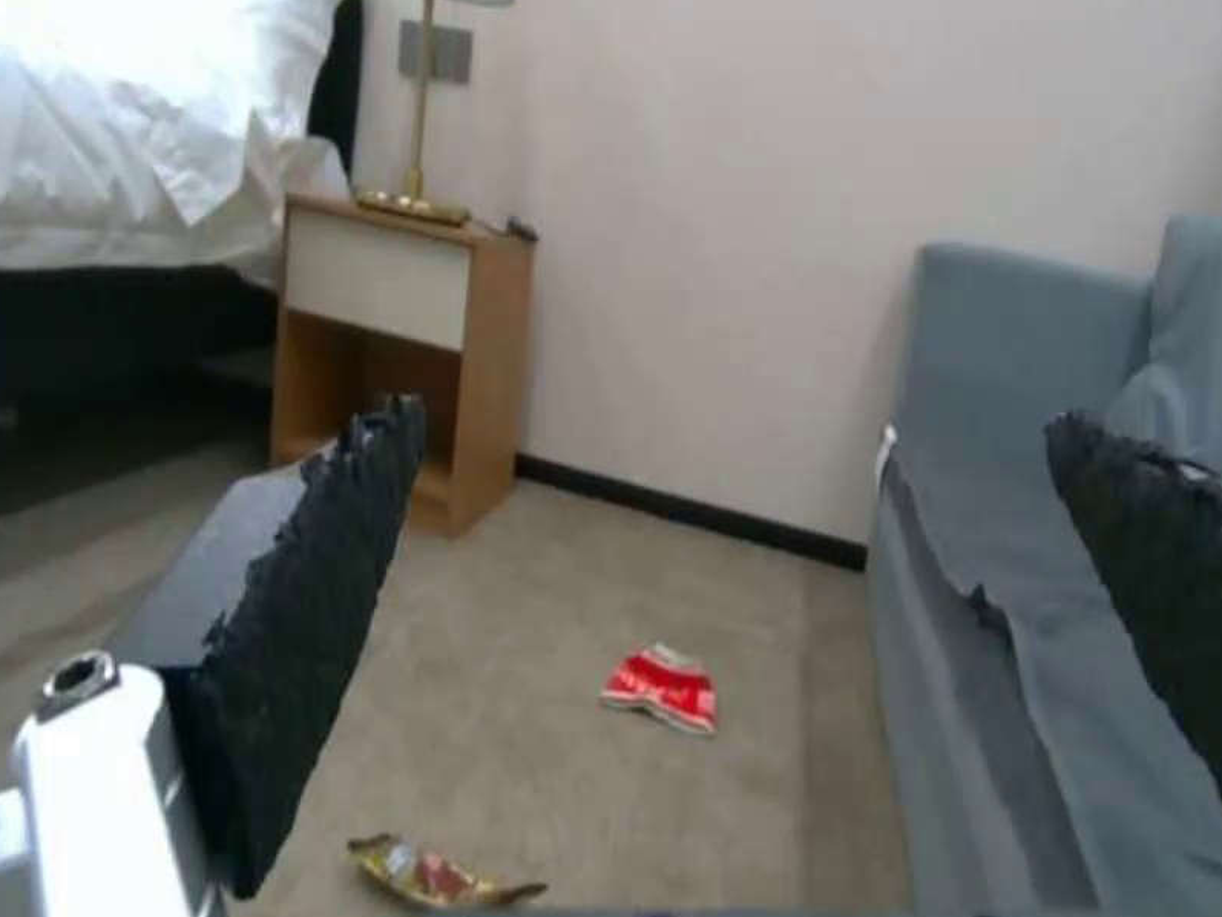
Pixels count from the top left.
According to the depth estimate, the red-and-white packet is 113 centimeters from the camera.
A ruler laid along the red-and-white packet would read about 16 centimeters.
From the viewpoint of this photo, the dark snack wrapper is 75 centimeters away.
